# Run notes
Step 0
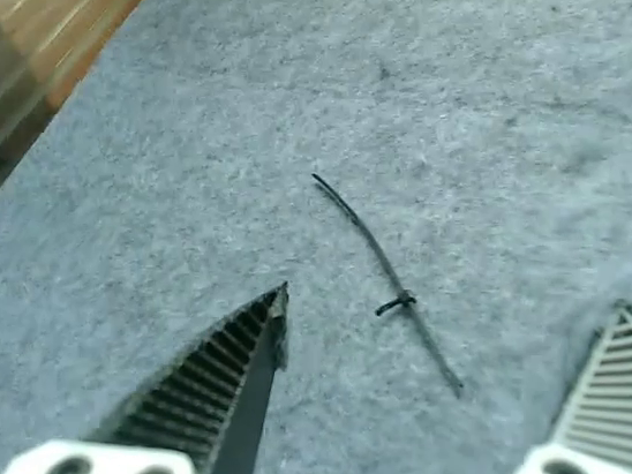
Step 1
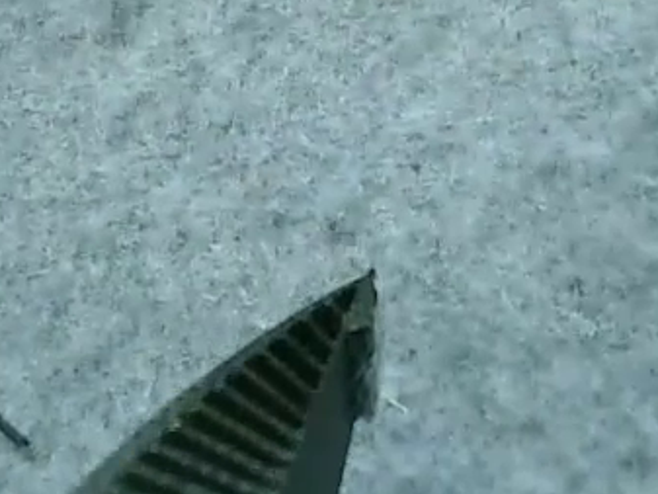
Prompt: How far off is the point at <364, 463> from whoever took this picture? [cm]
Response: 14.6 cm

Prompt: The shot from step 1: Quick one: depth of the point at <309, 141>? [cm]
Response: 16.1 cm

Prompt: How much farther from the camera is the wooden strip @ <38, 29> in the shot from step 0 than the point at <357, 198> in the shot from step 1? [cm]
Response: 24.7 cm

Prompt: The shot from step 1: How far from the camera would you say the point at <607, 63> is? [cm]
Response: 14.3 cm

